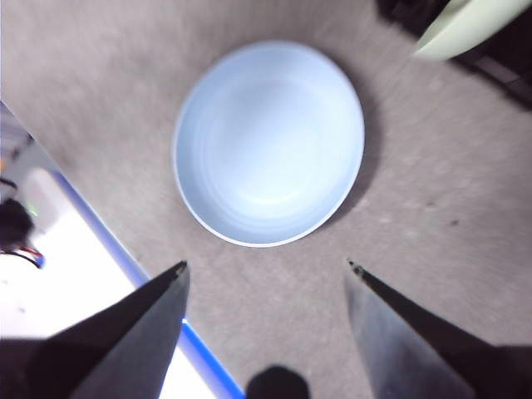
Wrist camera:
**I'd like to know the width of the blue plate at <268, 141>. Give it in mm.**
198 millimeters

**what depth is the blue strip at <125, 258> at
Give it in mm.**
439 millimeters

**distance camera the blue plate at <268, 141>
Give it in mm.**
383 millimeters

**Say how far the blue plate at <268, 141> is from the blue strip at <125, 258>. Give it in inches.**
8.6 inches

